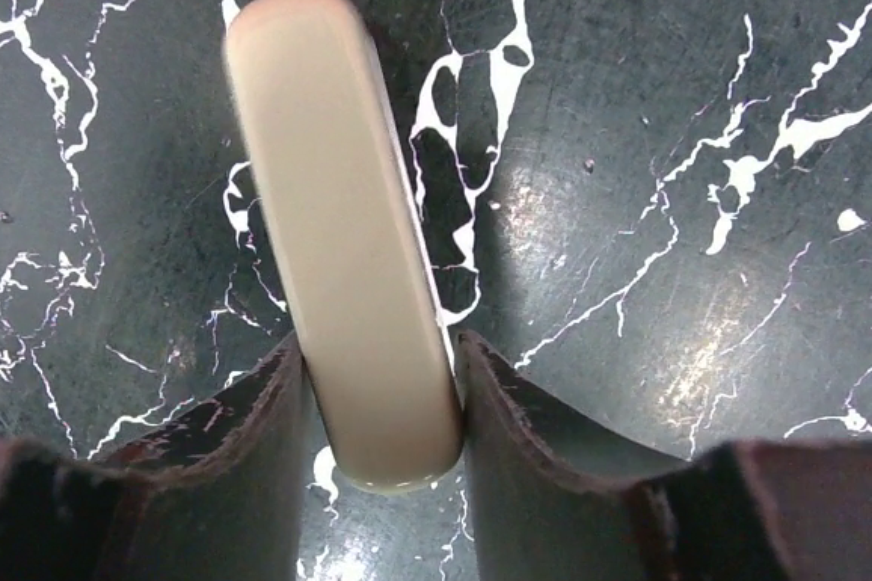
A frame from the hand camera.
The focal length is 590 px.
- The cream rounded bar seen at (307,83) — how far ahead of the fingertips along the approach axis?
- ~2.6 centimeters
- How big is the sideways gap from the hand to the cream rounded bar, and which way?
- left by 1.6 centimeters
